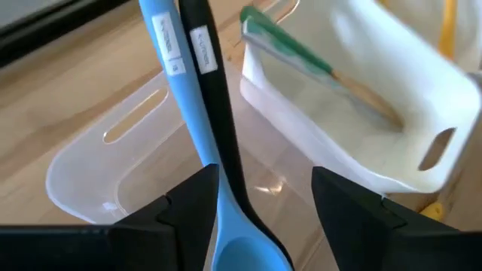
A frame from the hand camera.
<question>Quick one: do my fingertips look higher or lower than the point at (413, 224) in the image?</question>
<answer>Higher</answer>
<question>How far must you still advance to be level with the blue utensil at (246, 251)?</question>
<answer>3.4 centimeters</answer>
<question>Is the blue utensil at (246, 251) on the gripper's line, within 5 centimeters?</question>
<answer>No</answer>
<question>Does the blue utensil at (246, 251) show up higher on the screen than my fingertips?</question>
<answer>No</answer>
